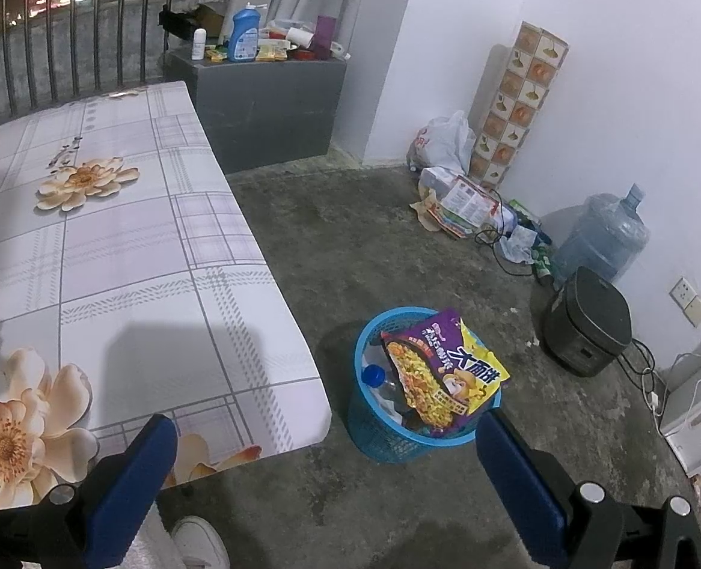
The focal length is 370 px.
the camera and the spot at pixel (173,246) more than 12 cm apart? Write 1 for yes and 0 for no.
1

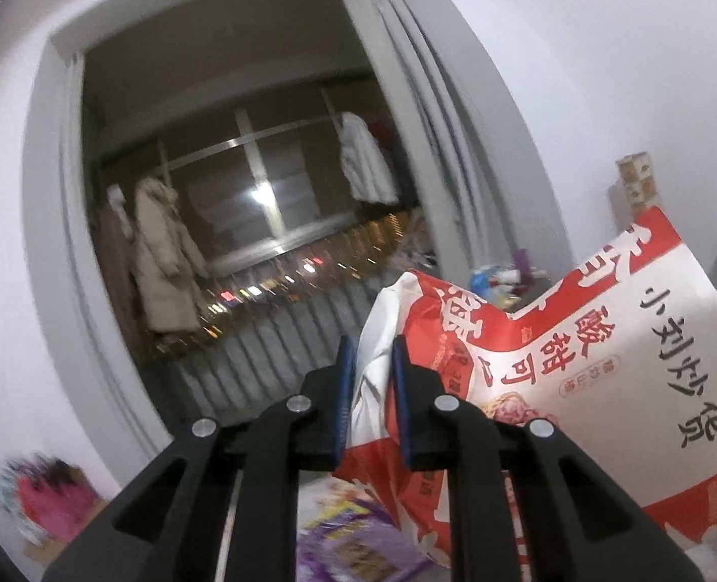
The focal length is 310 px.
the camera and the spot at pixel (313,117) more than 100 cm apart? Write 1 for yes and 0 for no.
1

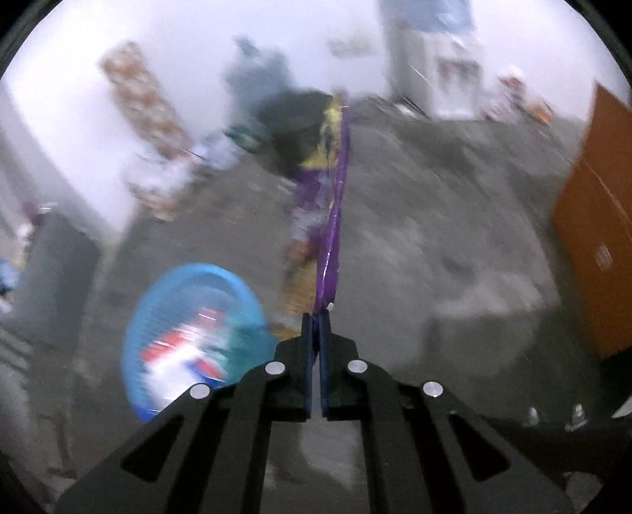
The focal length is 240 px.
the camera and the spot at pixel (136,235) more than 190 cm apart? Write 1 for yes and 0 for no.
0

